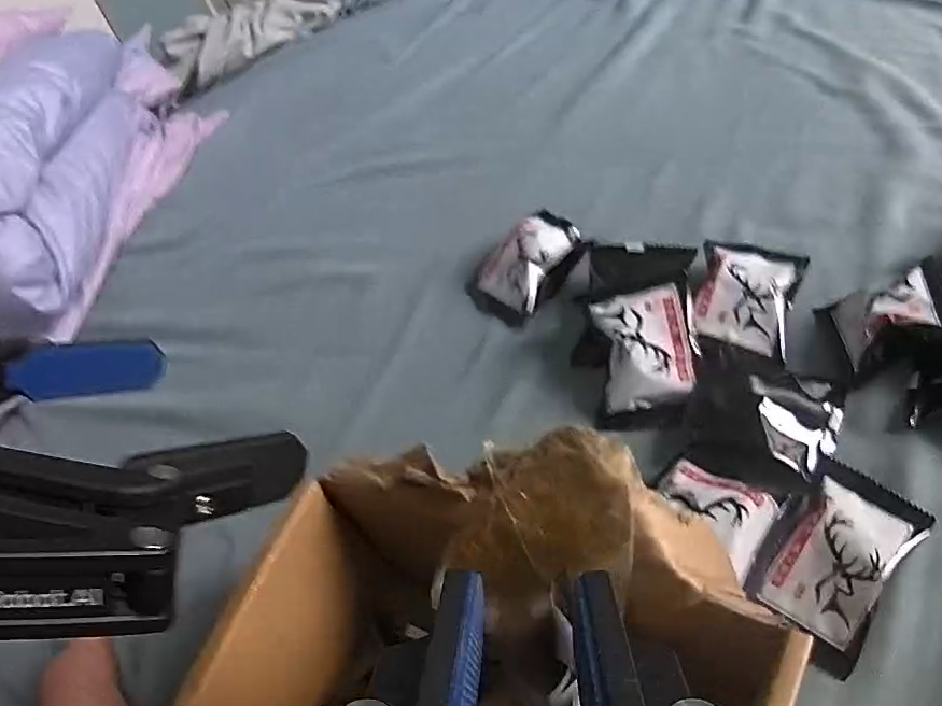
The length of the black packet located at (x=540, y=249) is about 73 mm.
